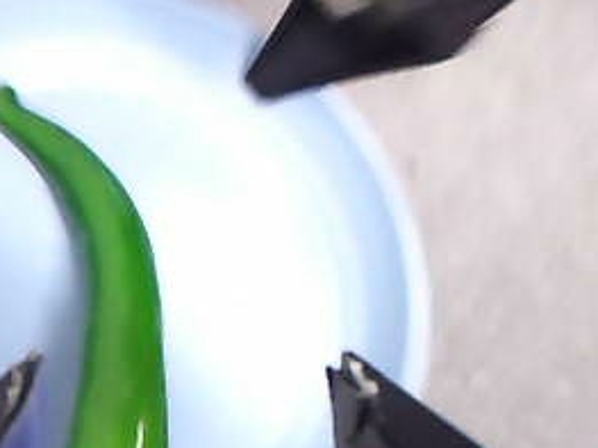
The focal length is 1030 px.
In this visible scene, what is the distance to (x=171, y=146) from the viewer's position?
423 mm

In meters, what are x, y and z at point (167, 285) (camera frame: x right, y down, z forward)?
(-0.050, 0.024, 0.392)

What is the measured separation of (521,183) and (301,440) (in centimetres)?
15.6

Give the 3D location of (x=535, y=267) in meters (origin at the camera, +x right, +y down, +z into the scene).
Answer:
(0.099, 0.018, 0.451)

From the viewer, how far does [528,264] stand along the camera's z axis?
0.451 m

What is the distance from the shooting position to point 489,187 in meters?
0.461

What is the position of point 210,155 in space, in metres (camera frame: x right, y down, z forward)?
(-0.037, -0.028, 0.427)

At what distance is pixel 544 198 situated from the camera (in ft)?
1.527

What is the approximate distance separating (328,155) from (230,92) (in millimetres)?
50

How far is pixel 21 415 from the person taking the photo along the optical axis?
11.1 centimetres

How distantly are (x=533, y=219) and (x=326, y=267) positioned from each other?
99 millimetres

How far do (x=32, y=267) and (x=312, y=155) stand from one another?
134 mm

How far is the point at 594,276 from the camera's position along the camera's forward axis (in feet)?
1.498

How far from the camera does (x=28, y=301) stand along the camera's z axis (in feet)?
1.190

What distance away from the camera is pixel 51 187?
383mm

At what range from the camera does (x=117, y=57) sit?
42.7 centimetres

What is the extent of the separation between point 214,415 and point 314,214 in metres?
0.096

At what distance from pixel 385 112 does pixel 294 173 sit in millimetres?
56
